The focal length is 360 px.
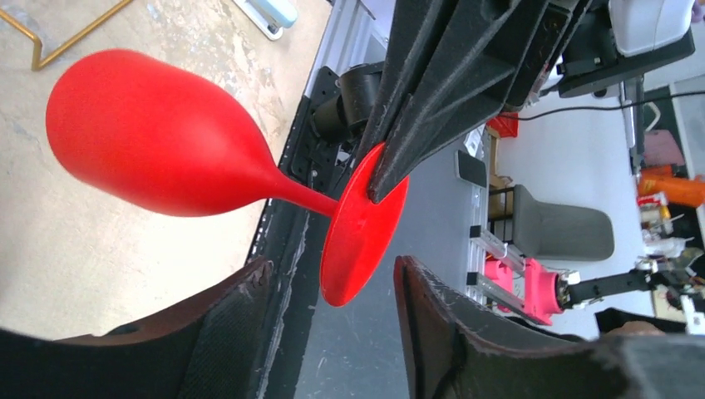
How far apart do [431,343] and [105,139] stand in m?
0.17

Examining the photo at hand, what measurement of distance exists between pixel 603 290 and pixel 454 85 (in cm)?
89.6

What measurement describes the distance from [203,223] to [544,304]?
2.900 feet

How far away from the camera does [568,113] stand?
263.5cm

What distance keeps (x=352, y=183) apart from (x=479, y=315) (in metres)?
0.06

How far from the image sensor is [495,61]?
5.79 inches

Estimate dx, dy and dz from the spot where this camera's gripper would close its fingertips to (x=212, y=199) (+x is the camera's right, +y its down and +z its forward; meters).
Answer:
(-0.061, -0.027, 0.021)

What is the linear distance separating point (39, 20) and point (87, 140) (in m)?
0.26

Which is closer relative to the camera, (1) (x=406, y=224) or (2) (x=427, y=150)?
(2) (x=427, y=150)

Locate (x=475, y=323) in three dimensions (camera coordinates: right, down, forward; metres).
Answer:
(0.027, 0.027, 0.081)

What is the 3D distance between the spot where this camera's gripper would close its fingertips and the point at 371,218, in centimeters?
2.3

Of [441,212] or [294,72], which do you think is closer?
[294,72]

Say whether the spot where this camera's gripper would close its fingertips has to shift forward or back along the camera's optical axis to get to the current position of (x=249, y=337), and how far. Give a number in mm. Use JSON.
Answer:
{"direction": "back", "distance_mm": 37}

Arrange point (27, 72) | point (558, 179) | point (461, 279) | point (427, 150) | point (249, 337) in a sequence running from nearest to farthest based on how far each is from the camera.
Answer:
point (249, 337)
point (427, 150)
point (27, 72)
point (461, 279)
point (558, 179)

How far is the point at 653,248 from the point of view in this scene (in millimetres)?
2063

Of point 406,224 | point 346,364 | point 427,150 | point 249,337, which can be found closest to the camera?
point 249,337

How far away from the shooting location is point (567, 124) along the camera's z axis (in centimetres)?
261.0

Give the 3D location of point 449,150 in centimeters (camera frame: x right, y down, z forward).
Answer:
(21.0, -12.1, 82.0)

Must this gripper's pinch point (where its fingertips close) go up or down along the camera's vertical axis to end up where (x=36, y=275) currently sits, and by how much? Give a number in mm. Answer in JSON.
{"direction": "down", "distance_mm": 35}

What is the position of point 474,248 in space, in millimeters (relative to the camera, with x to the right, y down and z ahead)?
(270, 105, 828)

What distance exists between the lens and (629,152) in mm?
590

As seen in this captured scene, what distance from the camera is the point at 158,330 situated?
2.90 inches

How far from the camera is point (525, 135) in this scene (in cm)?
280.5

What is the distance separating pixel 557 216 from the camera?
232.4cm

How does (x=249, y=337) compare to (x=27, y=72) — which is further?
(x=27, y=72)

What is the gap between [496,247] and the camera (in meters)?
0.88

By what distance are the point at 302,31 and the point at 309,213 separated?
0.952 ft
